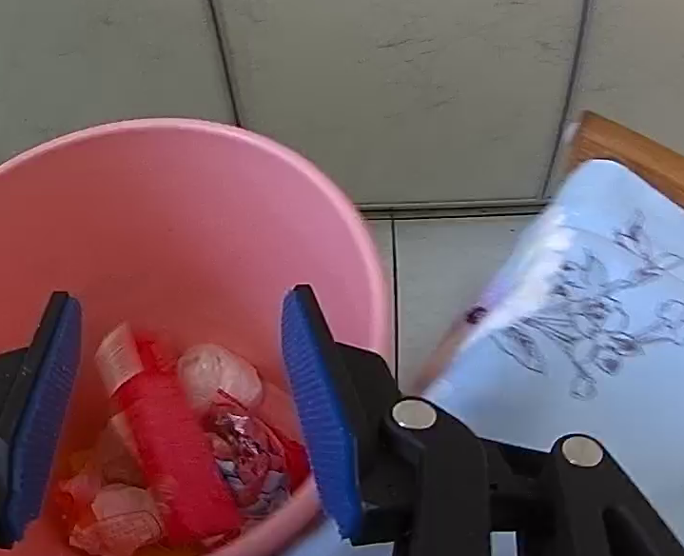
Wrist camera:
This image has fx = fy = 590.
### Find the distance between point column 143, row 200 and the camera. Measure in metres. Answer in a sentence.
The estimated depth of point column 143, row 200 from the camera is 0.302 m.

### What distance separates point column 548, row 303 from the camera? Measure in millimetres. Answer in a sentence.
The camera sees point column 548, row 303 at a depth of 217 mm.

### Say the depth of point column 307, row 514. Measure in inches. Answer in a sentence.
Point column 307, row 514 lies at roughly 6.7 in from the camera.

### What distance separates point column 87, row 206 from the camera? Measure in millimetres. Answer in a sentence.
Point column 87, row 206 appears at a camera distance of 295 mm.

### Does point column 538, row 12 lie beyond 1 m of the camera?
no

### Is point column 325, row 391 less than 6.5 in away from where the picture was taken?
yes

